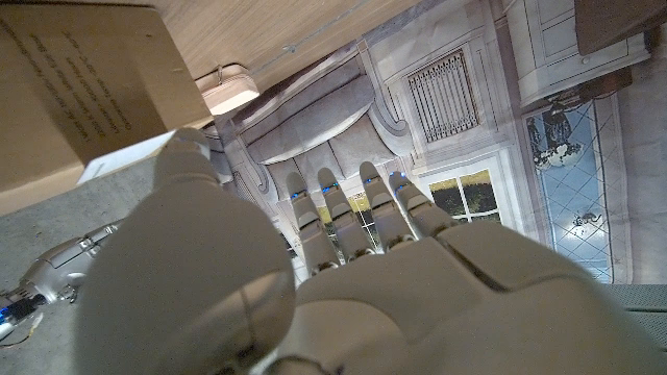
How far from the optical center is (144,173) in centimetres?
91.8

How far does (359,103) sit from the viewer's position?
72.8 cm

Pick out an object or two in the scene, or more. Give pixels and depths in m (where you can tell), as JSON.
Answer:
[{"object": "package", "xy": [63, 94], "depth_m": 0.144}, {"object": "card", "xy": [131, 156]}, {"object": "case", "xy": [230, 93], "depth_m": 0.408}]

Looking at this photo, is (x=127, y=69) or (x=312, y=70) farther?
(x=312, y=70)

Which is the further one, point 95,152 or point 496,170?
point 496,170

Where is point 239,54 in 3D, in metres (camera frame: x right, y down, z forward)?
(-0.147, -0.208, 0.375)

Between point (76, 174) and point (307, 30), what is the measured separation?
14.76 inches

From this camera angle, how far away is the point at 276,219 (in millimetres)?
1121

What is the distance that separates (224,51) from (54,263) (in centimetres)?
48.0

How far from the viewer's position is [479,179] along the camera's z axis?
2.222ft

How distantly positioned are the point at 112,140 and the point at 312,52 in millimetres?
526

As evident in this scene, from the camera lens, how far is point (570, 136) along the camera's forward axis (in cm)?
56.1

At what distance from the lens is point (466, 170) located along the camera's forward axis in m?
0.68

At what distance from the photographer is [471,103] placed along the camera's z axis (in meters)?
0.62

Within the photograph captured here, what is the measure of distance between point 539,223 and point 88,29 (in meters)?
0.93

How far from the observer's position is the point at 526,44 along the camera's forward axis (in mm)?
527

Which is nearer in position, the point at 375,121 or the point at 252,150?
the point at 375,121

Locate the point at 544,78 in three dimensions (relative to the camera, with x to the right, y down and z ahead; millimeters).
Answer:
(497, -248, 538)
